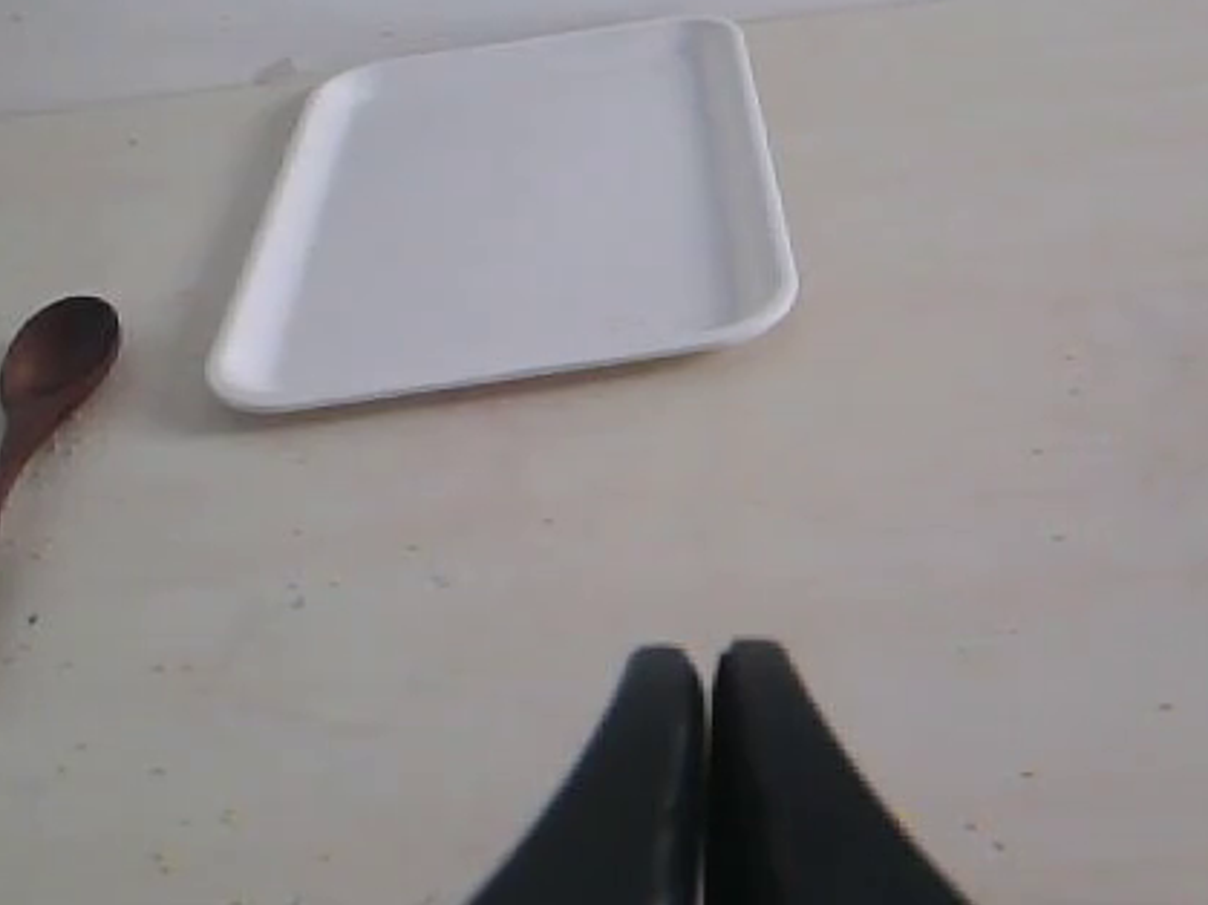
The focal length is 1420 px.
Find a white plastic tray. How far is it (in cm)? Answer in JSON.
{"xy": [552, 203], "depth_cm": 54.2}
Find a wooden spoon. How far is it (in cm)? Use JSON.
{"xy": [64, 353], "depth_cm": 49.0}
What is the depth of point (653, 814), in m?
0.088
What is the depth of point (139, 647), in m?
0.381
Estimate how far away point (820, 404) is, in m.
0.428
